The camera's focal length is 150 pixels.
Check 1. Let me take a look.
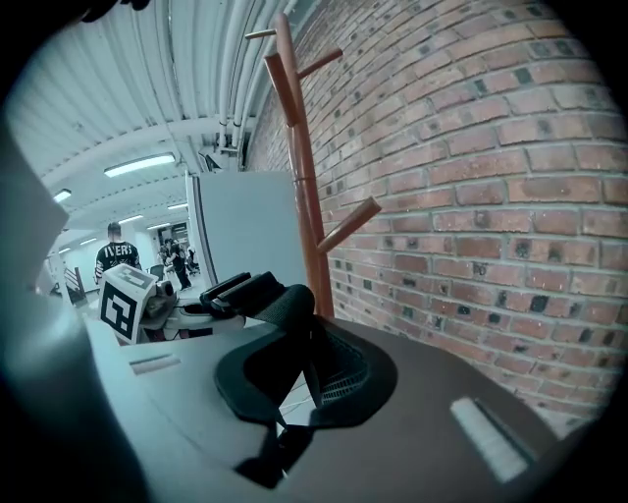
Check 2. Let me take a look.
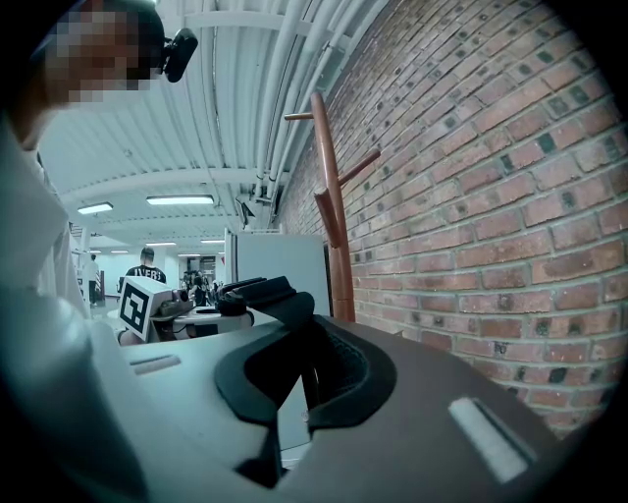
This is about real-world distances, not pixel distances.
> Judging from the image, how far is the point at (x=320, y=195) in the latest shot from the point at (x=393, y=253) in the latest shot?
44.6 cm.
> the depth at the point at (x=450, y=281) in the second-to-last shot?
29.8 cm.
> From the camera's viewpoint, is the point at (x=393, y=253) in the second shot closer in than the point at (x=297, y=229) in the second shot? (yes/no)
Yes.
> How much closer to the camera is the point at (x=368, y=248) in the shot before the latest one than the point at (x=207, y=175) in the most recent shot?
126.9 cm.
